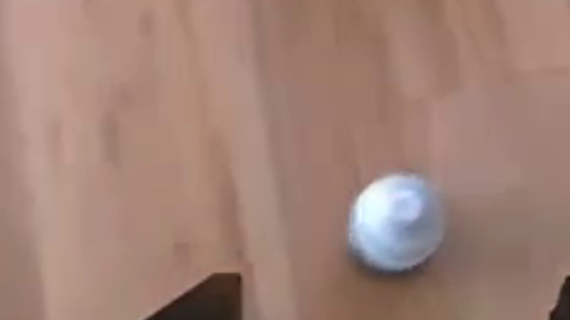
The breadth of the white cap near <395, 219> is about 1.7 centimeters.
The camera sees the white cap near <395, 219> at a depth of 13.9 centimeters.
